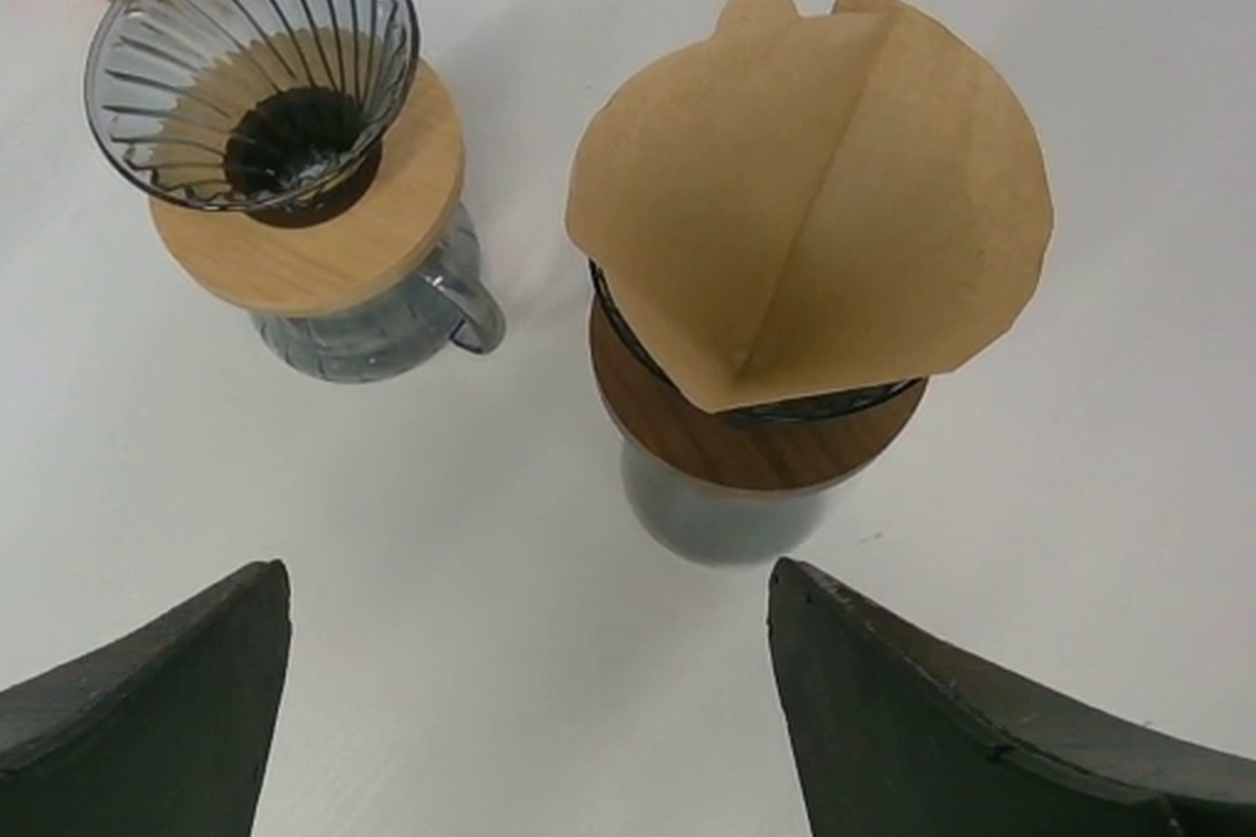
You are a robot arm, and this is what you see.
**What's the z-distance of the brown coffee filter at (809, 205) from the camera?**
around 25.7 centimeters

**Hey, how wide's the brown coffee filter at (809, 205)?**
around 10.4 centimeters

